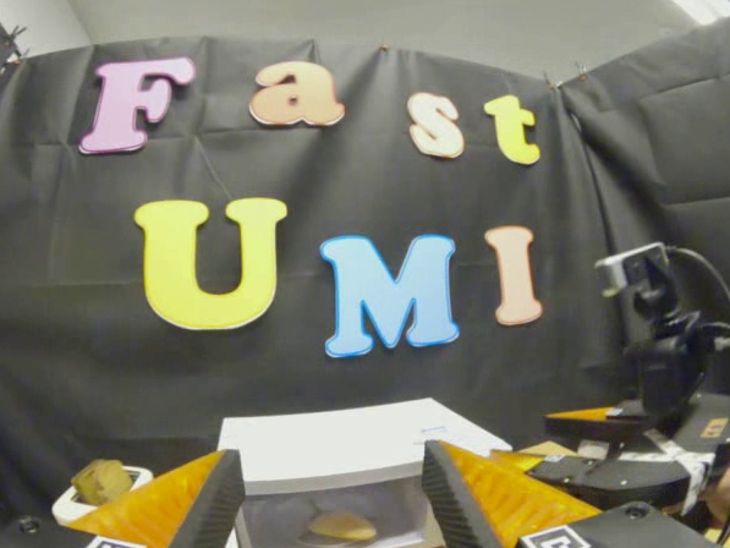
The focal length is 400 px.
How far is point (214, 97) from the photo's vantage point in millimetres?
859

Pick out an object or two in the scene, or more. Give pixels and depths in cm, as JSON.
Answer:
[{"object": "food", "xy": [341, 529], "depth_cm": 52.0}]

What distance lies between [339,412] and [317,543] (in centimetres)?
28.5

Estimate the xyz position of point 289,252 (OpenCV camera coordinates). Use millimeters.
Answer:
(-169, -55, 861)

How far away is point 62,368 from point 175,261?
377mm

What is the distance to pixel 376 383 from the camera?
883 millimetres

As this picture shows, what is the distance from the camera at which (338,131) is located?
36.26 inches

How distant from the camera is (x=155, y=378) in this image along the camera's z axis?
70.4 centimetres

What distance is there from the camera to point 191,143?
32.41 inches

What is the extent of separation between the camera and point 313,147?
2.963ft

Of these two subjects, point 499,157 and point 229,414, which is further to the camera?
point 499,157

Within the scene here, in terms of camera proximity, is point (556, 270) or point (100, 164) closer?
point (100, 164)

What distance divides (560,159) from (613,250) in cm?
37.2

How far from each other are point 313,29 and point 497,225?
6.179 ft

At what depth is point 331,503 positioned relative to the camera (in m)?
0.567

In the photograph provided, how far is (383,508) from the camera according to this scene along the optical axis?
0.597 m

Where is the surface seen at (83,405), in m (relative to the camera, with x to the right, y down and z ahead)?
(-0.592, 0.323, 0.631)

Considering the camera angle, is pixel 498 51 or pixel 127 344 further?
pixel 498 51
